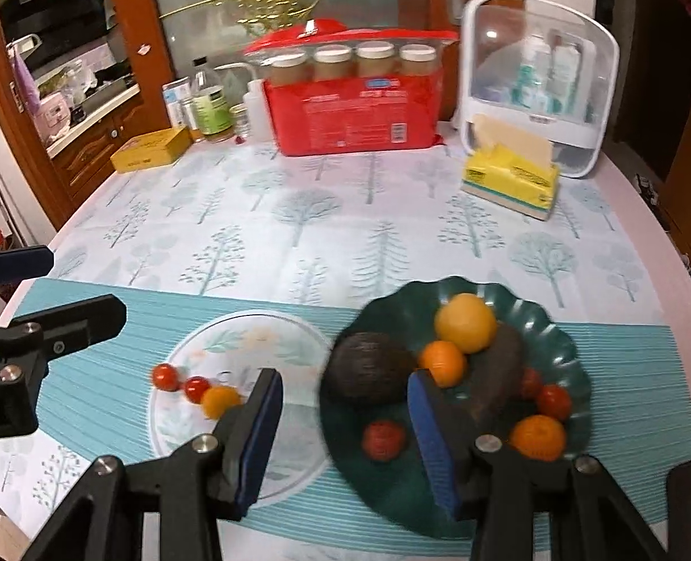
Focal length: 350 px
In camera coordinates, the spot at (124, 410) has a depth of 28.9 centimeters.
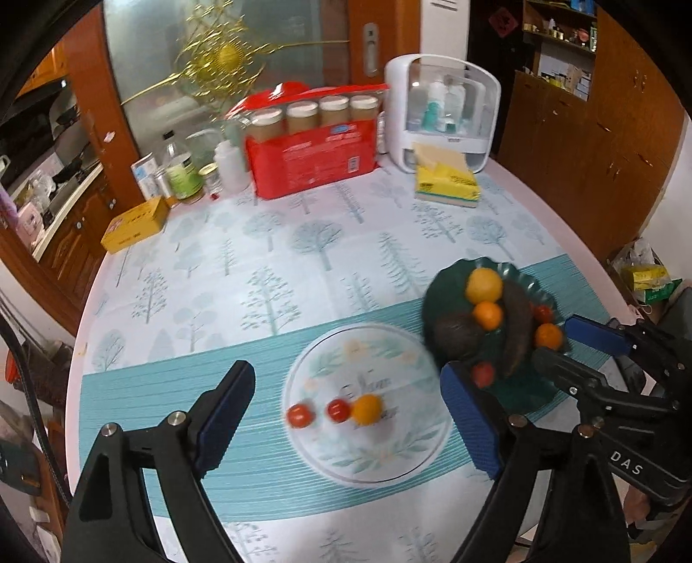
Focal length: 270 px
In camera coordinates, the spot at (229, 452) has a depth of 24.8 centimeters.
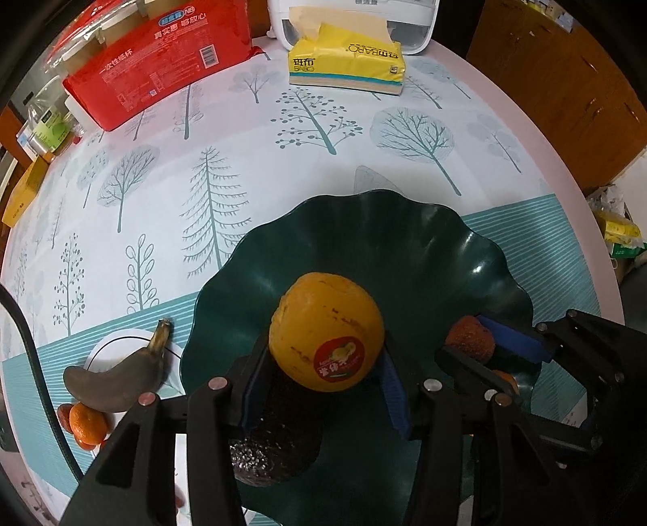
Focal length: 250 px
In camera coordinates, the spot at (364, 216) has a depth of 15.9 centimeters.
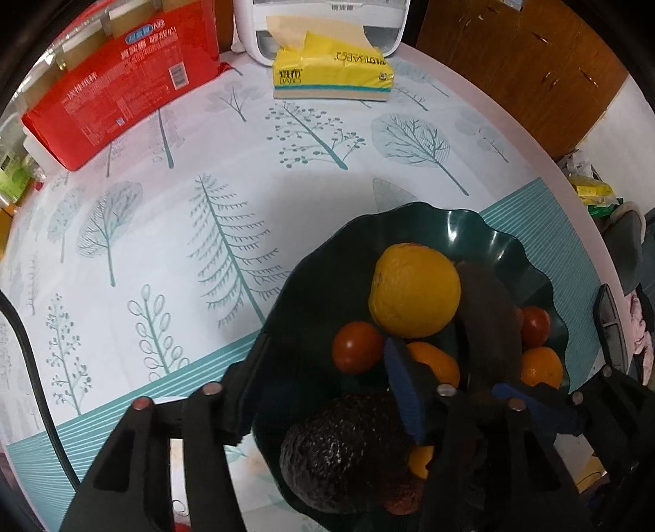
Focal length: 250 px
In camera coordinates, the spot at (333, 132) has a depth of 21.7 centimeters.
